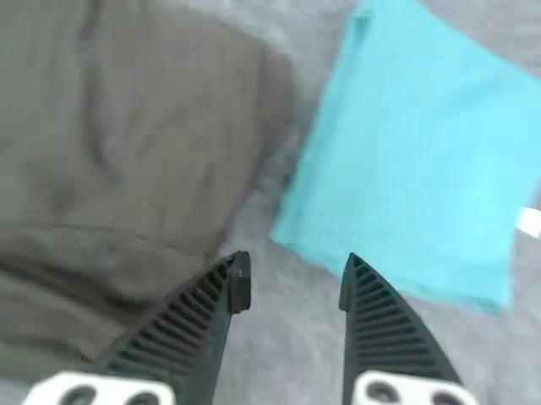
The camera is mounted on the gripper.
- the olive shirt near x=128, y=126 z-depth (inches): 8.0
- the point at x=213, y=199 camera distance (inches): 8.5
- the folded teal shirt near x=423, y=143 range from camera (inches): 8.6
- the folded teal shirt near x=423, y=143 / the olive shirt near x=128, y=126 distance (inches): 6.4
- depth margin the point at x=128, y=110 over the point at x=371, y=350 (inches): 4.5
